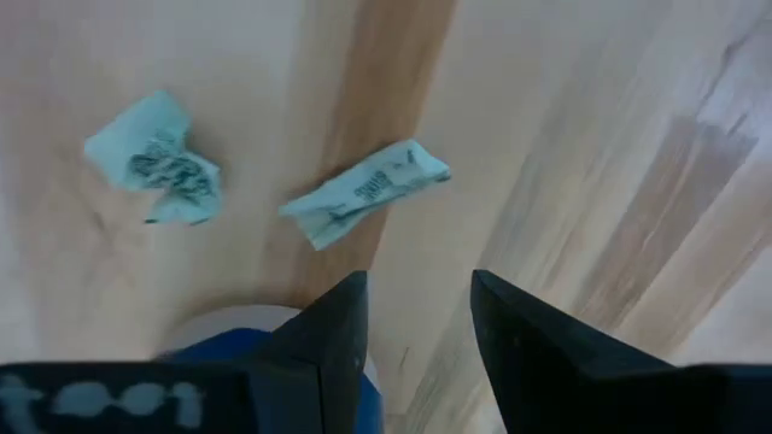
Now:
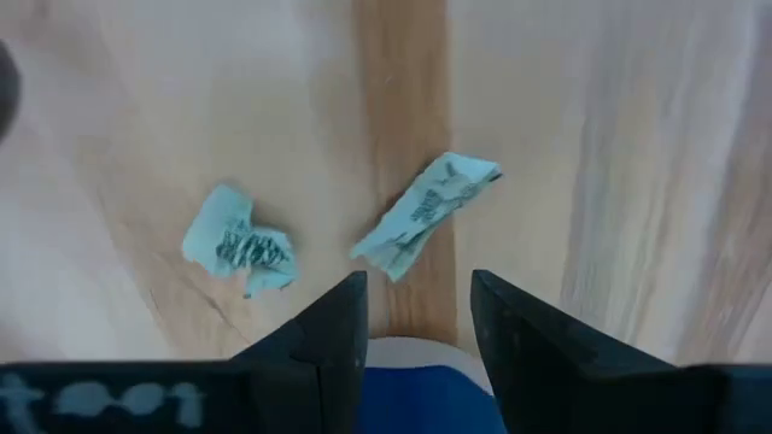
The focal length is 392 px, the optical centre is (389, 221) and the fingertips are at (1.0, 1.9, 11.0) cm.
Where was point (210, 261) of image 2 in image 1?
[118, 167]
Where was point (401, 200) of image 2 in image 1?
[349, 172]
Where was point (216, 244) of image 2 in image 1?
[134, 152]
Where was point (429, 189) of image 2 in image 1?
[380, 170]
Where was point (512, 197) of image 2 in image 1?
[448, 200]
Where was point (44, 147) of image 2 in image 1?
out of view
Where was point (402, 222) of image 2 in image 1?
[344, 193]
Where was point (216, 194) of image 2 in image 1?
[150, 100]
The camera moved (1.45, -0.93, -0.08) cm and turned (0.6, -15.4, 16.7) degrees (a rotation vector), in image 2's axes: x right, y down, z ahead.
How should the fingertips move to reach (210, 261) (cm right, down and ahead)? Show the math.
Same point in image 1: (118, 167)
Lens distortion: small
With the camera's turn undone = (118, 167) rotated by (-0.6, 15.4, -16.7) degrees = (248, 234)
Shift in x = 248 - 210 = 38 px
Pixels from centre = 248 - 389 = -141 px
Depth = (focal length * move right - pixels from centre * move ahead) / shift = (392 * 1.45 - (-141) * (-0.08)) / 38 = (568.4 - 11.28) / 38 = 557.12 / 38 = 14.7 cm
Right of the camera = (x - centre x) * depth / focal length = (210 - 389) * 14.7 / 392 = -6.7 cm
Down from the camera = (y - centre y) * depth / focal length = (261 - 221) * 14.7 / 392 = 1.5 cm
From the fingertips = (right, down, depth) - fingertips = (-6.7, 1.5, 14.7) - (1.0, 1.9, 11.0) = (-7.7, -0.4, 3.7) cm
If I closed now, would that point be between the fingertips? no
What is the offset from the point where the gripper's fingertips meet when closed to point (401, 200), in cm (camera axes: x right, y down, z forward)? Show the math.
Same point in image 1: (349, 172)
Lens distortion: small
With the camera's turn undone = (349, 172) rotated by (-0.6, 15.4, -16.7) degrees = (442, 174)
Shift in x = 442 - 401 = 41 px
Pixels from centre = 442 - 389 = 53 px
Depth = (focal length * move right - pixels from centre * move ahead) / shift = (392 * 1.45 - 53 * (-0.08)) / 41 = (568.4 - (-4.24)) / 41 = 572.64 / 41 = 14.0 cm
Right of the camera = (x - centre x) * depth / focal length = (401 - 389) * 14.0 / 392 = 0.4 cm
Down from the camera = (y - centre y) * depth / focal length = (200 - 221) * 14.0 / 392 = -0.8 cm
From the fingertips = (right, down, depth) - fingertips = (0.4, -0.8, 14.0) - (1.0, 1.9, 11.0) = (-0.6, -2.7, 3.0) cm
If I closed now, would that point be between the fingertips? no
